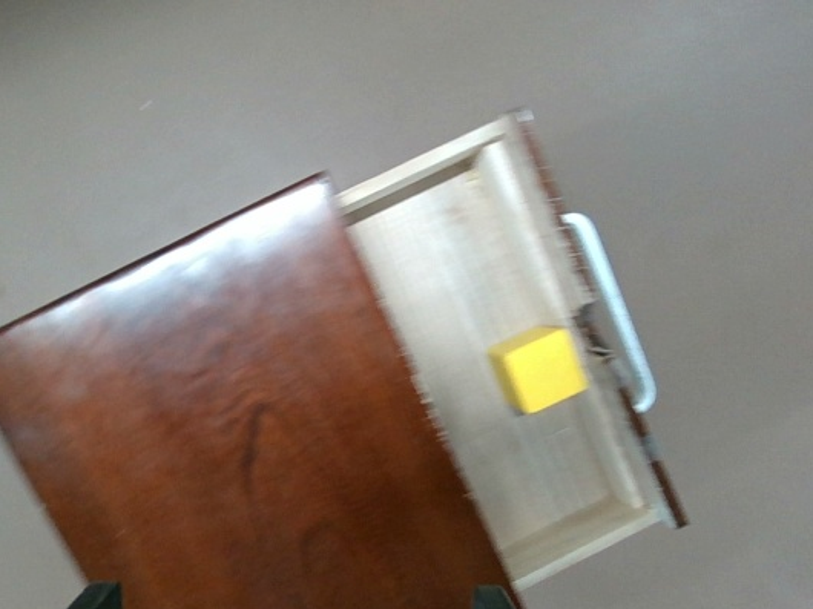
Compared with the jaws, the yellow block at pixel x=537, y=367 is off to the right.
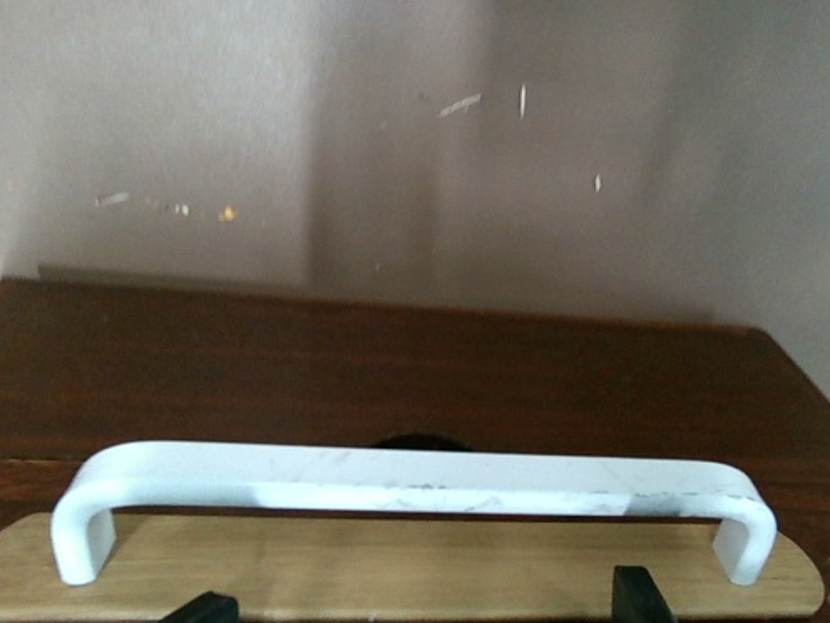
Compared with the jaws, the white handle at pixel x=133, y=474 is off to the left.
